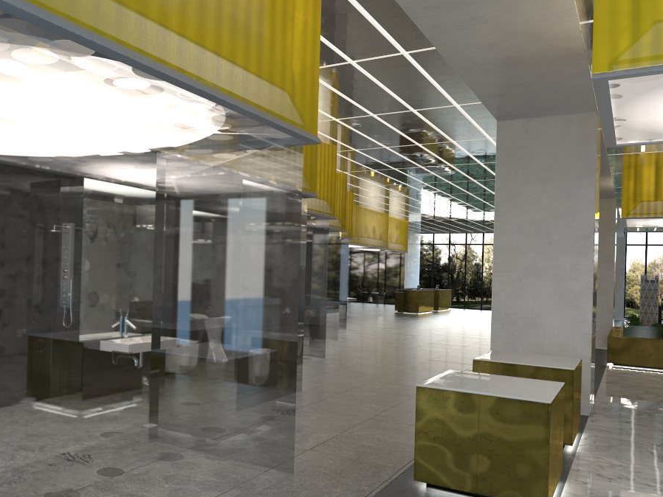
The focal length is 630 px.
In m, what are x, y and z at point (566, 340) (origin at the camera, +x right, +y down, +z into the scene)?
(4.06, 1.66, 12.54)

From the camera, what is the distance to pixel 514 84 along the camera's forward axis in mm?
10729

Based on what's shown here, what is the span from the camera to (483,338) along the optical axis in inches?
1066

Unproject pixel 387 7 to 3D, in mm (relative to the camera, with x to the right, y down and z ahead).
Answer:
(695, -3191, 8838)

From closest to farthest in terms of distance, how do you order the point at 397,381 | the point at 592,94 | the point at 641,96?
1. the point at 641,96
2. the point at 592,94
3. the point at 397,381

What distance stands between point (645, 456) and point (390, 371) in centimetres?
703

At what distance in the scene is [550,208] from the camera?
12758mm

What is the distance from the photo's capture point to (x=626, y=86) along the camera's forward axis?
21.7 ft

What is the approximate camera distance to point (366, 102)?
13562 mm

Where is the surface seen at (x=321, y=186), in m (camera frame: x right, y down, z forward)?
(-0.30, -1.64, 17.11)

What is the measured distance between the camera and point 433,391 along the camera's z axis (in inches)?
284

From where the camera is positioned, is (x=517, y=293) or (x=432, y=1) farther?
(x=517, y=293)

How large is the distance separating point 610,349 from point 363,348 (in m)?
6.70

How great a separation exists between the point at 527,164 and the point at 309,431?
6723mm

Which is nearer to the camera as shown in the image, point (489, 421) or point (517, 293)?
point (489, 421)

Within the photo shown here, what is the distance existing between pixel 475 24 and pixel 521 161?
523 centimetres

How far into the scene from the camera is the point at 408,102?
1365cm

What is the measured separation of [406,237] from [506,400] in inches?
1394

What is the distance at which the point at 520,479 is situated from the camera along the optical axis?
22.5 feet

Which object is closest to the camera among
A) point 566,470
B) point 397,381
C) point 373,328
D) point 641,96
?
point 641,96

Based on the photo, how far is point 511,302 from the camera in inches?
508

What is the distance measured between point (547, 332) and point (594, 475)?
440 centimetres

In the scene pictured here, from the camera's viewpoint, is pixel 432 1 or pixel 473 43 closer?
pixel 432 1
